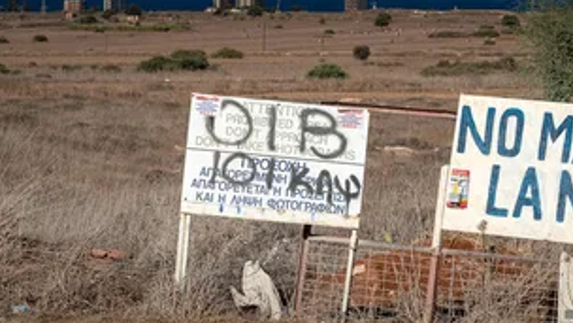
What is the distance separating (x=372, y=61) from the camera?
2316 inches

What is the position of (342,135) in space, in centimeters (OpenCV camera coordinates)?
(41, -19, 1002)

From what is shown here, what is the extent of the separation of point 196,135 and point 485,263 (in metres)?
2.35

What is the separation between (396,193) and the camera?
16.2m

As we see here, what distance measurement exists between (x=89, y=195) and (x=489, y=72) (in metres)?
33.8

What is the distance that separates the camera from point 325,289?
1088 cm

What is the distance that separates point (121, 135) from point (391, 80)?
65.8ft

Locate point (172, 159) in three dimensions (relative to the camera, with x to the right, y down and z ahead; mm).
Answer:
(-1914, -31, 23152)

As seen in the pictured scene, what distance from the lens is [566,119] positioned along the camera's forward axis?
30.6ft

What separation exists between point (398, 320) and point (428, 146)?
1570cm

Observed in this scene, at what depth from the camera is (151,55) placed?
6281cm

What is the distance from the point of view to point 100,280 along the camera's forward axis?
34.7ft

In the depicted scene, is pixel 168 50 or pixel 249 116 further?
pixel 168 50

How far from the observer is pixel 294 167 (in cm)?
1006

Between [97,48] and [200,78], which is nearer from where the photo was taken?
[200,78]

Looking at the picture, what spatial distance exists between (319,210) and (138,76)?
36.4 metres

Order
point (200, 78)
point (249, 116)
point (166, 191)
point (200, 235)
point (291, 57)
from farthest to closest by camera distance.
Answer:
point (291, 57)
point (200, 78)
point (166, 191)
point (200, 235)
point (249, 116)

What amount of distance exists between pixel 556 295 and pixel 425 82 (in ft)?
110

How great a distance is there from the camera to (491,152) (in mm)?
9383

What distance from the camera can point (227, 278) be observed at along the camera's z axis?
35.6 feet

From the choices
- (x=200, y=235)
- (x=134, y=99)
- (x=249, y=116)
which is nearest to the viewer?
(x=249, y=116)

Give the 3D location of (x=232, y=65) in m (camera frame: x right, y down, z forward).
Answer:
(-2.15, -3.86, 55.14)

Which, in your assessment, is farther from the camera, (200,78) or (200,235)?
(200,78)
